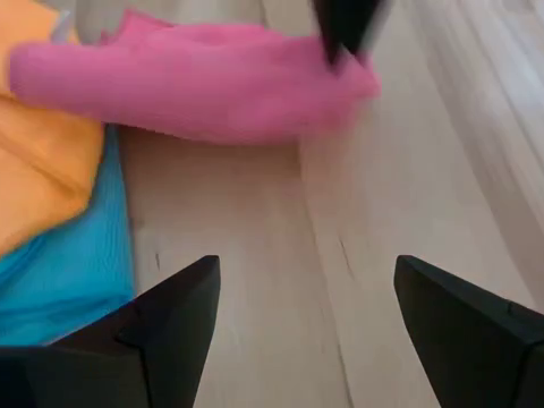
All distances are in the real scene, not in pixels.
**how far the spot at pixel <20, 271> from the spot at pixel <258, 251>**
about 11.7 cm

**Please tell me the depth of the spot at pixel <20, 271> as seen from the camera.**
about 18.0 cm

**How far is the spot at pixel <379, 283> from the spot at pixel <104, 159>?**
about 16.8 cm

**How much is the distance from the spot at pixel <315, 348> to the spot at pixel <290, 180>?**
about 9.6 cm

